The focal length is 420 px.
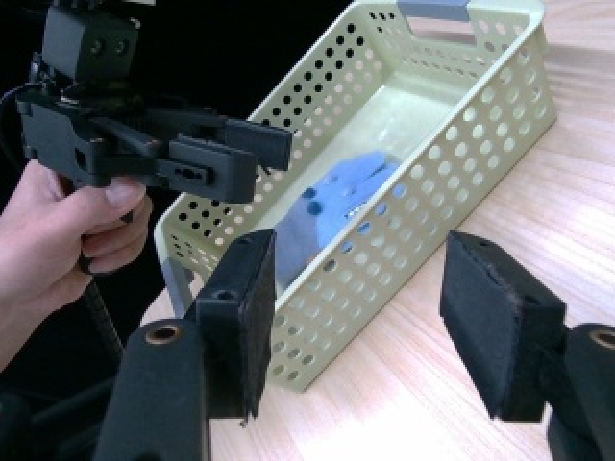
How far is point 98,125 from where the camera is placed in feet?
0.67

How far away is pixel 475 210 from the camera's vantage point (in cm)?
28.6

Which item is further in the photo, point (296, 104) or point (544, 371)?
point (296, 104)

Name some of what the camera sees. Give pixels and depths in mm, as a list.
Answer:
- side wall [389,242]: 259 mm

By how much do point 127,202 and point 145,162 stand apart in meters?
0.05

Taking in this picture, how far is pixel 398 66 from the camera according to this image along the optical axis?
412 mm

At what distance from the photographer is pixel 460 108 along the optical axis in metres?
0.23

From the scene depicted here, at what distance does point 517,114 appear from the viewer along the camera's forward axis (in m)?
0.26

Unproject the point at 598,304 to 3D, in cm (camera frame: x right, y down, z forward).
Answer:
(15.0, 3.8, 20.9)

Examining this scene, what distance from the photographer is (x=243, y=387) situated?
7.3 cm

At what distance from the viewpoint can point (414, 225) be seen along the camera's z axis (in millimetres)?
263

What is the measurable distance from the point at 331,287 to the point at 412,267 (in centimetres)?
6.5

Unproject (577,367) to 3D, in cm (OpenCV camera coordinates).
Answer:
(4.0, 2.0, 6.0)

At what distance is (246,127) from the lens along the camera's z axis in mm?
247

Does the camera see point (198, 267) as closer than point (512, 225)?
No

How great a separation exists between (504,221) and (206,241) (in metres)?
0.28

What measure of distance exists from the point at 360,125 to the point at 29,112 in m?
0.29

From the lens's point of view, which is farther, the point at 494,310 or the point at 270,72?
the point at 270,72
